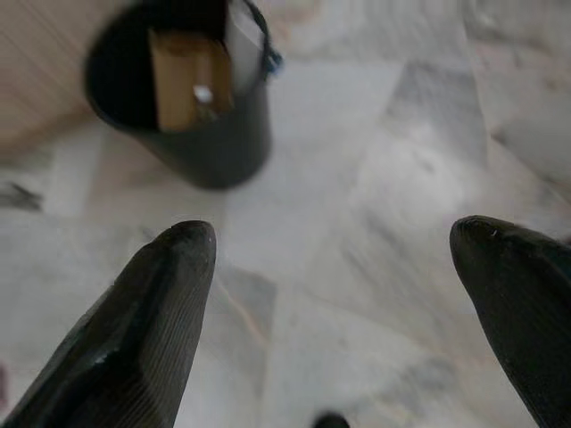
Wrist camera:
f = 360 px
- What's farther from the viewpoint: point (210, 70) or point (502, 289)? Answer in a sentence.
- Of point (210, 70) and point (502, 289), the more remote from the camera is point (210, 70).
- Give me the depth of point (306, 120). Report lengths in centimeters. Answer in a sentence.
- Point (306, 120) is at a depth of 83.1 cm.
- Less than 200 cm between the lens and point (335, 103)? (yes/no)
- Yes.
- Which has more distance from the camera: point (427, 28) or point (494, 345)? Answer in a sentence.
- Ranking point (494, 345) and point (427, 28) by depth, the farther comes out as point (427, 28).
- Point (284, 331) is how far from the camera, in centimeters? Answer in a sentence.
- Point (284, 331) sits 66.7 cm from the camera.
